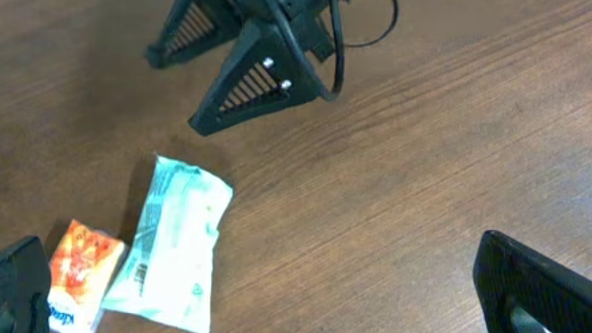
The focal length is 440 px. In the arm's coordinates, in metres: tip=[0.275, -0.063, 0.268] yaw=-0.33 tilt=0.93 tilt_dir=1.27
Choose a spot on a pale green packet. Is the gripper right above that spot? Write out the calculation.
Pale green packet: at (161, 286)
Going straight down, the gripper lands at: (275, 306)
Error right in the image ≈ -0.083 m
Error up in the image ≈ 0.012 m
Image right, in the arm's axes = (cos(yaw), sin(yaw)) = (cos(-0.33), sin(-0.33)) = (0.946, -0.324)
Image up, in the arm's axes = (-sin(yaw), cos(yaw)) = (0.324, 0.946)
Move = error right * image right + error up * image up = -0.083 * (0.946, -0.324) + 0.012 * (0.324, 0.946) = (-0.075, 0.038) m
Goal = tip + move = (0.275, -0.063) + (-0.075, 0.038) = (0.200, -0.025) m
Distance to move = sqrt((-0.075)^2 + 0.038^2) = 0.084 m
Lined up (within 0.02 m)? 0.084 >= 0.02, so no
